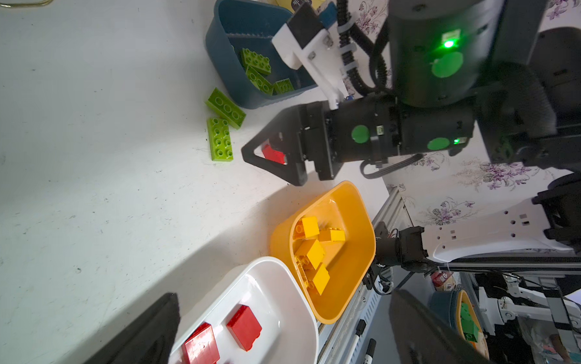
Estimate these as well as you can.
Tell me which of point <271, 1> and point <186, 277> is more distant from the lens.
point <271, 1>
What is the depth value of point <36, 22>? No need to be exact.
around 22 centimetres
Check whether the distance from the camera to point <401, 261> is below 23 centimetres.
no
Estimate how far from the lens point <484, 106> is. No need to be exact.
around 16 centimetres
